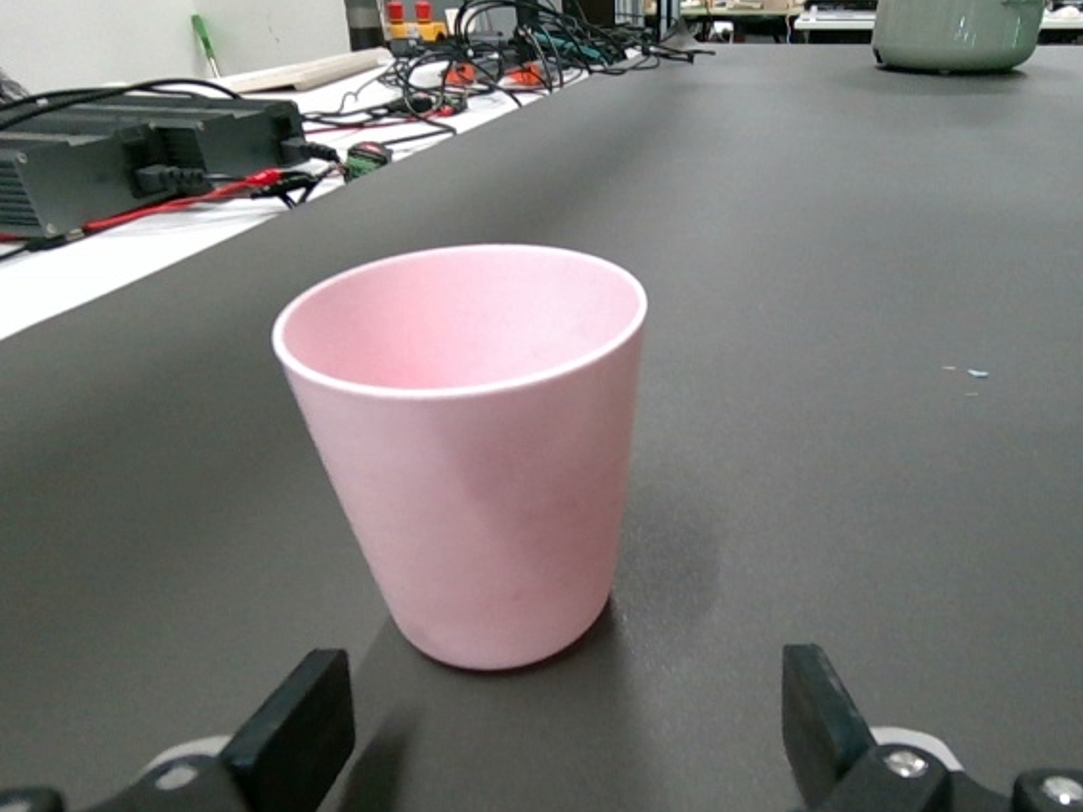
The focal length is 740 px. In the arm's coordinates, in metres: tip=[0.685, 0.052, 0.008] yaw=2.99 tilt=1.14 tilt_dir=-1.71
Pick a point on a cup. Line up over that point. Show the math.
Cup: at (470, 448)
Spot straight below the gripper: (570, 696)
Error right in the picture ~ -0.013 m
Error up in the picture ~ -0.001 m
Picture right, in the arm's axes = (cos(yaw), sin(yaw)) = (cos(2.99), sin(2.99)) = (-0.989, 0.151)
Picture up, in the arm's axes = (-sin(yaw), cos(yaw)) = (-0.151, -0.989)
Move = error right * picture right + error up * picture up = -0.013 * (-0.989, 0.151) + (-0.001) * (-0.151, -0.989) = (0.013, -0.001) m
Target = tip + move = (0.685, 0.052) + (0.013, -0.001) = (0.698, 0.051) m
Distance to move = sqrt(0.013**2 + (-0.001)**2) = 0.013 m
Already lined up (within 0.02 m)? 0.013 < 0.02, so yes
